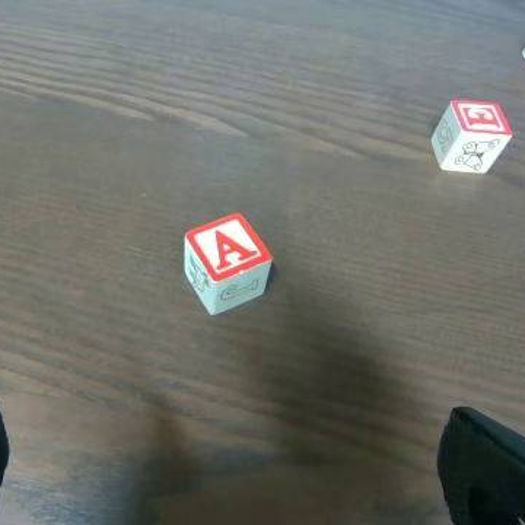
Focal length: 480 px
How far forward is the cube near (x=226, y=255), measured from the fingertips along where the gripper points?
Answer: 0.116 m.
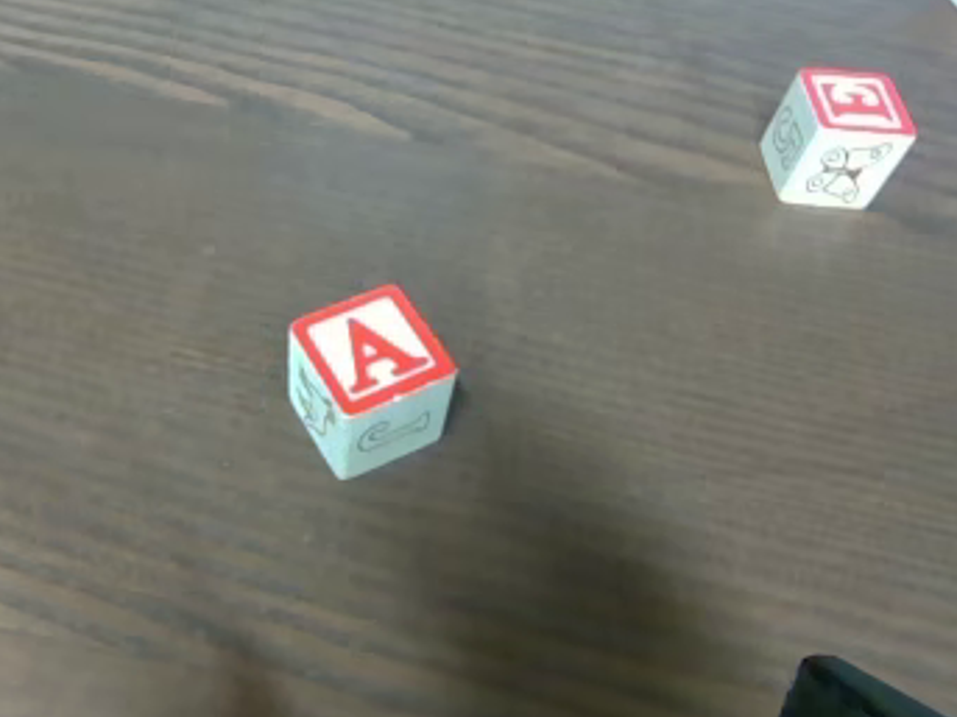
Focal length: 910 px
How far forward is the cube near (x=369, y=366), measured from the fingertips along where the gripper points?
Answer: 0.116 m.
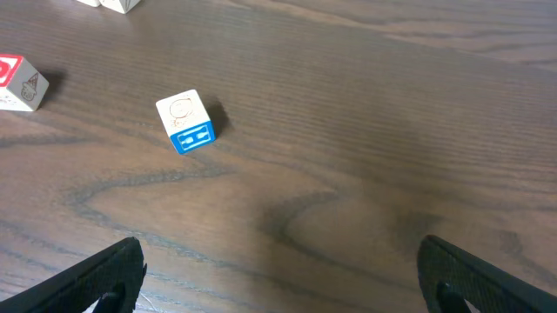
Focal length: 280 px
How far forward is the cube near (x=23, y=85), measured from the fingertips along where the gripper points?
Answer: 0.140 m.
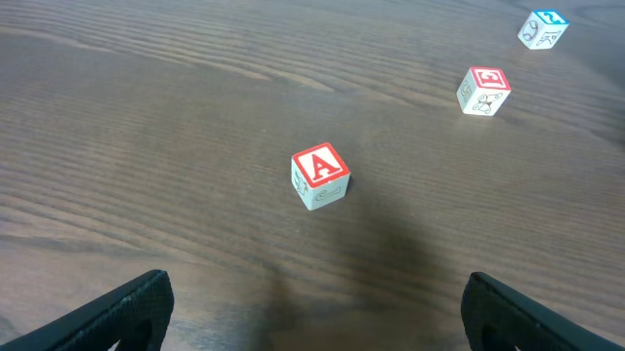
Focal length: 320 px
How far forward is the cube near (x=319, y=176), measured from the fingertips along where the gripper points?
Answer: 0.113 m.
